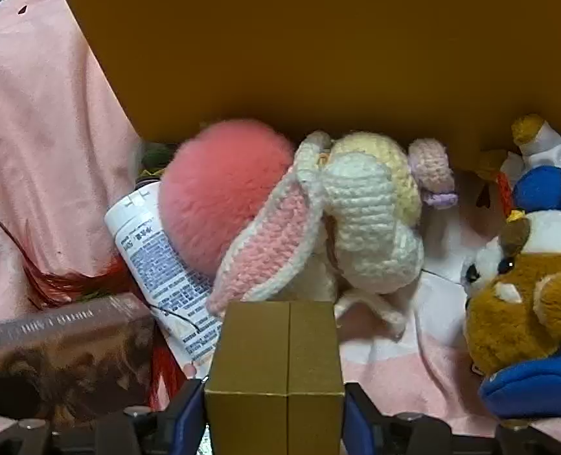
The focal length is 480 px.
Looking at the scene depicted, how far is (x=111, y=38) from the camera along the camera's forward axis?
0.740 feet

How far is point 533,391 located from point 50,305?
24.9 centimetres

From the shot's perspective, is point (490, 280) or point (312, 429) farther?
point (490, 280)

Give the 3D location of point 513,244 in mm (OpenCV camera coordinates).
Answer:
(84, 4, 163)

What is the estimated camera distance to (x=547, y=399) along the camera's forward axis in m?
0.138

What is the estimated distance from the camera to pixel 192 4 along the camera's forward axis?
0.648ft

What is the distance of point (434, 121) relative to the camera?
0.219m

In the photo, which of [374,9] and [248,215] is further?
[248,215]

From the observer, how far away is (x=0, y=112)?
0.272m

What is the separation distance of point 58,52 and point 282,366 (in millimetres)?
267

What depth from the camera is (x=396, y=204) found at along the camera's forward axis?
0.673 ft

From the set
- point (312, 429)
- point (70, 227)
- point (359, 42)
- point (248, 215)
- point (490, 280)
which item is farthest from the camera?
point (70, 227)

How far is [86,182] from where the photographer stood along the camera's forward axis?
0.281 metres

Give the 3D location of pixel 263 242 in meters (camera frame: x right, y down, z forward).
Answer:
(-0.007, 0.006, 0.205)

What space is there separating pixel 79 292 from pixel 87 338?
6.9 cm

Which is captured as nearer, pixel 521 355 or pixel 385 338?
pixel 521 355

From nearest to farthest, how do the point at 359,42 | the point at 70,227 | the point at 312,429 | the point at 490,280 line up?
the point at 312,429
the point at 490,280
the point at 359,42
the point at 70,227

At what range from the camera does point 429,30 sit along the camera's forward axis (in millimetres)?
179

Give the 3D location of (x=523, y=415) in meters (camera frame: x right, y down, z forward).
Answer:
(0.088, 0.066, 0.151)

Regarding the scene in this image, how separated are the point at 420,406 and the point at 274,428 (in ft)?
0.320

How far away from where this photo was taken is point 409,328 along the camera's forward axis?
229mm

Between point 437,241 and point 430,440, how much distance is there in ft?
0.574

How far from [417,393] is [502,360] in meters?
0.063
